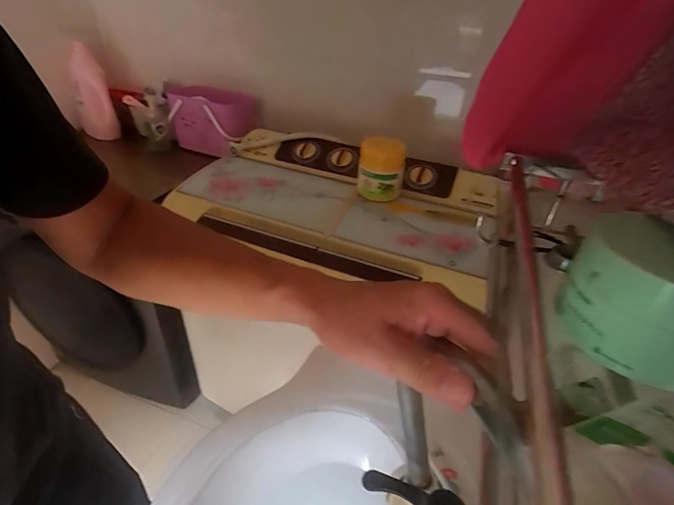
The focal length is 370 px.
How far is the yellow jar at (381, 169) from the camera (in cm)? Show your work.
Edge pixels: (381, 136), (381, 202)
Actual size ≈ 16.7 cm
Size in pixels = 202 - 136 = 66 px
Distance = focal length × actual size / size in pixels = 370 × 16.7 / 66 = 93.6 cm
